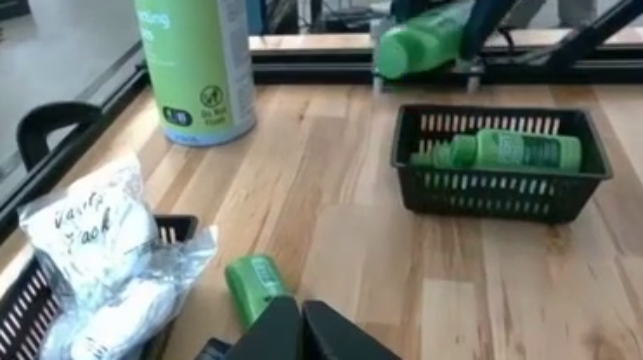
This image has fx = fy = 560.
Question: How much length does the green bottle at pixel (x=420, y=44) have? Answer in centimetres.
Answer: 5.4

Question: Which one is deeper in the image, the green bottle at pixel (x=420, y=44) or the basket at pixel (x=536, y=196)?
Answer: basket

